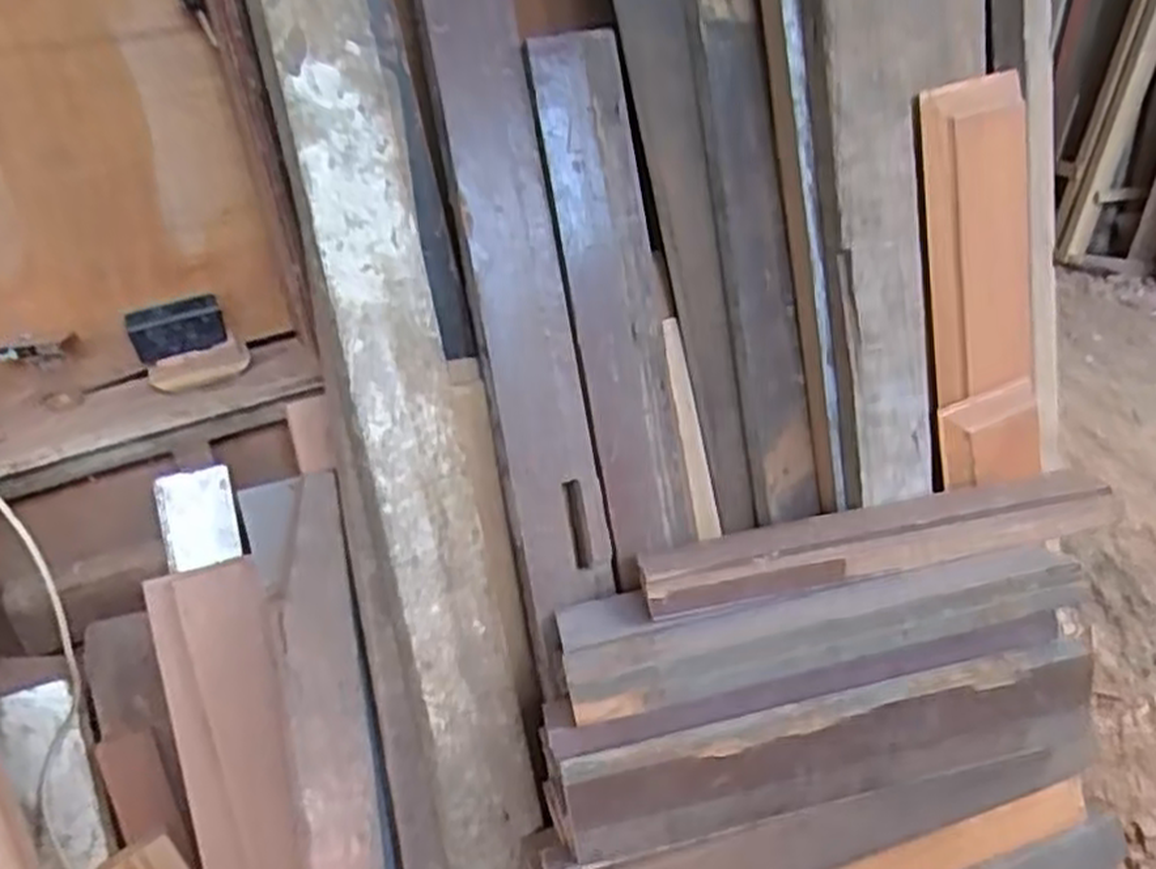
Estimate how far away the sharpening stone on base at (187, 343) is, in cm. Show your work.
Endpoints: (137, 358), (233, 333)
True size ≈ 15.1 cm
Size in pixels = √((233 − 137)² + (358 − 333)²) = 99 px
Focal length ≈ 920 px
Distance = focal length × true size / size in pixels = 920 × 15.1 / 99 = 140.3 cm
